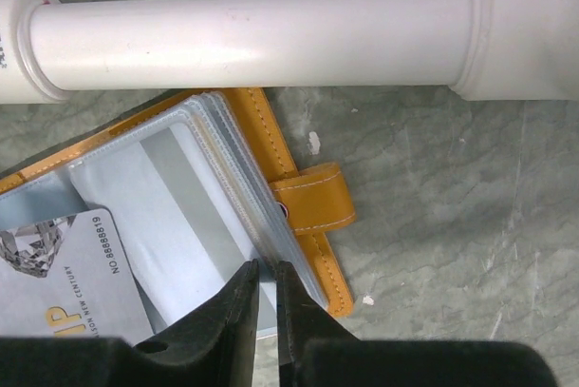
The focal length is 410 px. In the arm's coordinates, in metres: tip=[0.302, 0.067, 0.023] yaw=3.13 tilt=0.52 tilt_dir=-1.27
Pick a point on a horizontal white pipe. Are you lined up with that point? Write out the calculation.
Horizontal white pipe: at (388, 38)
Going straight down, the gripper lands at: (276, 248)
Offset right in the image ≈ 0.036 m
Offset up in the image ≈ 0.075 m
Image right, in the arm's axes = (cos(yaw), sin(yaw)) = (cos(3.13), sin(3.13)) = (-1.000, 0.012)
Image up, in the arm's axes = (-sin(yaw), cos(yaw)) = (-0.012, -1.000)
Move = offset right * image right + offset up * image up = 0.036 * (-1.000, 0.012) + 0.075 * (-0.012, -1.000) = (-0.037, -0.075) m
Goal = tip + move = (0.302, 0.067) + (-0.037, -0.075) = (0.265, -0.008) m
Length of the move = sqrt((-0.037)^2 + (-0.075)^2) = 0.084 m
Lined up (within 0.02 m)? 0.084 >= 0.02, so no
